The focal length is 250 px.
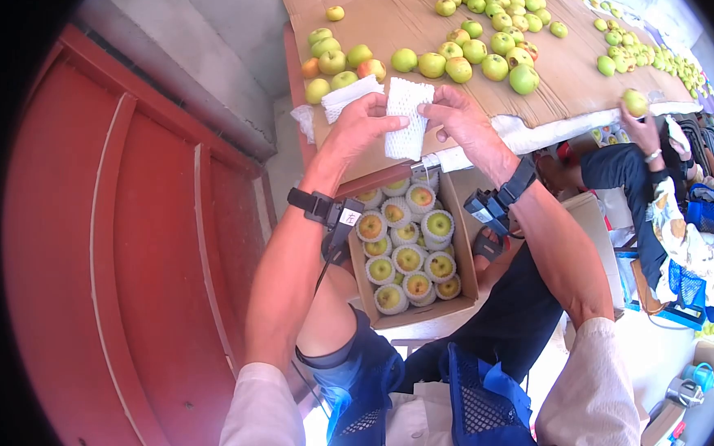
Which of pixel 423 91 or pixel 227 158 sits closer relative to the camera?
pixel 423 91

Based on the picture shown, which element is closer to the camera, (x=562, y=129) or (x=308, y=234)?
(x=308, y=234)

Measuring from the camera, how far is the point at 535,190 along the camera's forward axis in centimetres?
24.8

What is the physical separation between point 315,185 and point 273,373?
230mm

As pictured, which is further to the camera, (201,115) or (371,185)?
(201,115)

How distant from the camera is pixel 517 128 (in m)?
0.406

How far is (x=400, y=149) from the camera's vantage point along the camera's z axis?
0.350 m

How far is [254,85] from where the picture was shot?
0.892 m

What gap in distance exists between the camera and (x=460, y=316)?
2.404ft

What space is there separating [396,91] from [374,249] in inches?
17.53

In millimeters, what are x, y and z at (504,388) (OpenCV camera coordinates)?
(200, 231, 246)

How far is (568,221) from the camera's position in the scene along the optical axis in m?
0.226

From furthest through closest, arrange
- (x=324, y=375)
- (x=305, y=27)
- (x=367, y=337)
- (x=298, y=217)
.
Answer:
1. (x=305, y=27)
2. (x=367, y=337)
3. (x=324, y=375)
4. (x=298, y=217)

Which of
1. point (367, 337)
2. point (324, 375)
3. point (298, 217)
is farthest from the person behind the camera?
point (367, 337)

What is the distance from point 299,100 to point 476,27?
502 mm

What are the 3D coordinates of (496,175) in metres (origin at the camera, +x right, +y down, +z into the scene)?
(0.175, -0.063, 0.278)

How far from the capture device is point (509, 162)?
0.258m

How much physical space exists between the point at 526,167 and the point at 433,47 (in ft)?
1.460

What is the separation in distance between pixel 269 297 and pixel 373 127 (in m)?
0.252

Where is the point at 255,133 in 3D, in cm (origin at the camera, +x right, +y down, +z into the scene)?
(-38.6, -33.8, 84.5)

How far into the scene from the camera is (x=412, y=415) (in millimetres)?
254

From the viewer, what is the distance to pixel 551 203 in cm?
23.9

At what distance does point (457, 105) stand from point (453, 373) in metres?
0.386
